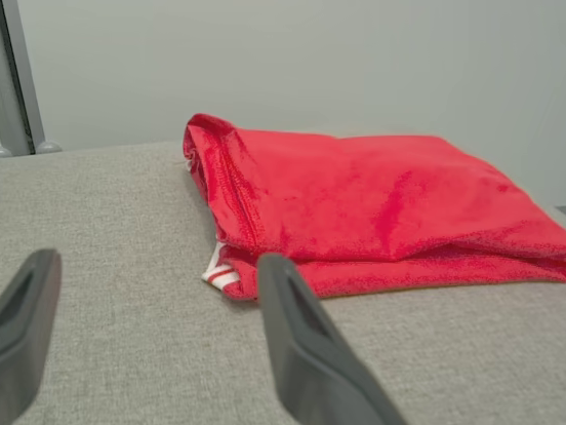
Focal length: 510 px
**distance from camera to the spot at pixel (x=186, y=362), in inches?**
Roughly 8.7 inches from the viewpoint.

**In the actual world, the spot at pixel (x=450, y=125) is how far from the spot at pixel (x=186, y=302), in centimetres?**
Roughly 65.9 centimetres.

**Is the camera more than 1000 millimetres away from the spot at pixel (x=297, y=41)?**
No.

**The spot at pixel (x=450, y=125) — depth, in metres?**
It's 0.819 metres away.

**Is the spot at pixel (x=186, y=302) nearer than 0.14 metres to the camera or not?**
No.

